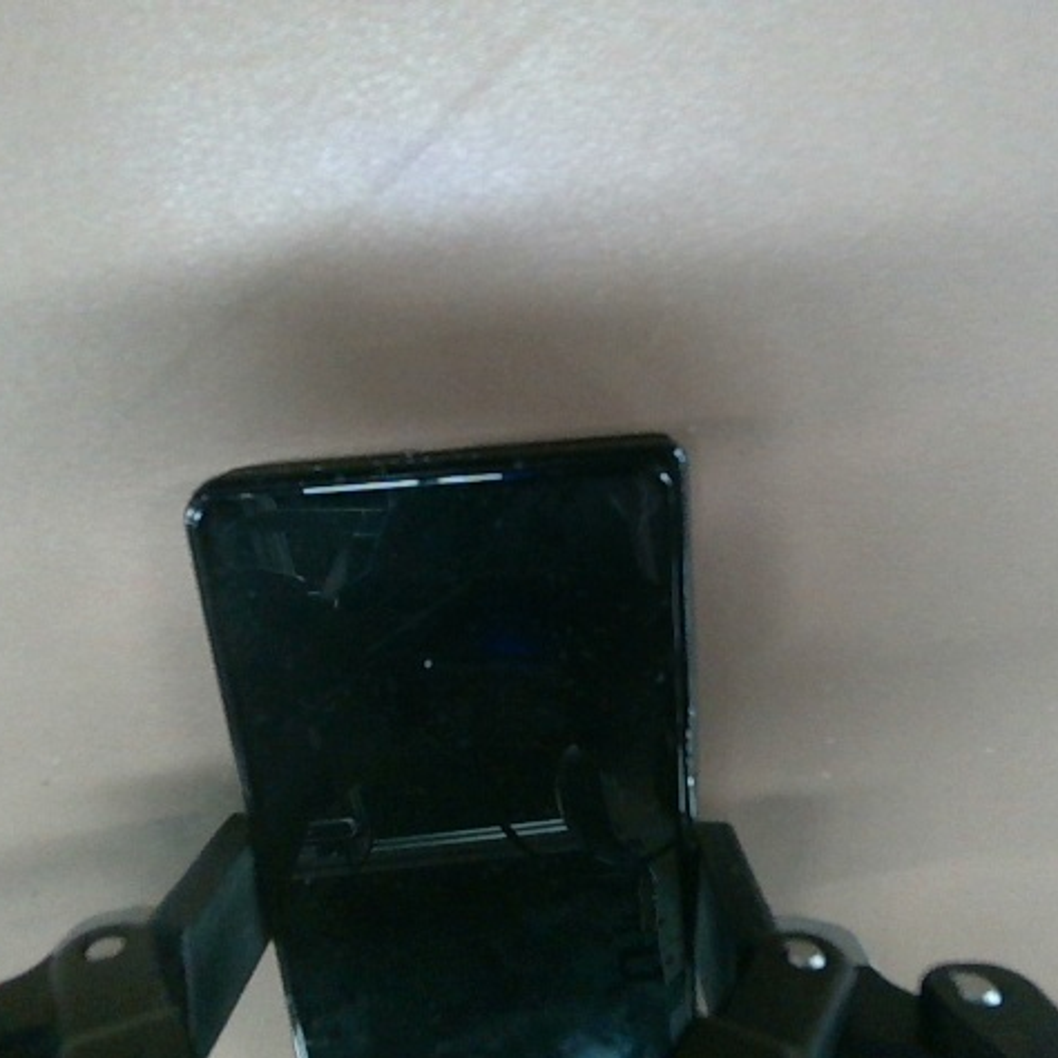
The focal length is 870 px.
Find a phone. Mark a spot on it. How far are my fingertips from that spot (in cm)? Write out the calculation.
Where the fingertips would meet: at (488, 853), depth ≈ 16.4 cm
Phone: at (447, 635), depth ≈ 12.6 cm
Forward = object depth - fingertip depth = 12.6 - 16.4 = -3.8 cm
Right of the fingertips ≈ -0.3 cm
Down from the fingertips ≈ -4.6 cm
Total distance = sqrt(forward^2 + right^2 + down^2) = sqrt((-3.8)^2 + (-0.3)^2 + (-4.6)^2) = 6.0 cm
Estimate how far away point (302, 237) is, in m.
0.120
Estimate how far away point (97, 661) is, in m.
0.138
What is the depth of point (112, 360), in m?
0.124
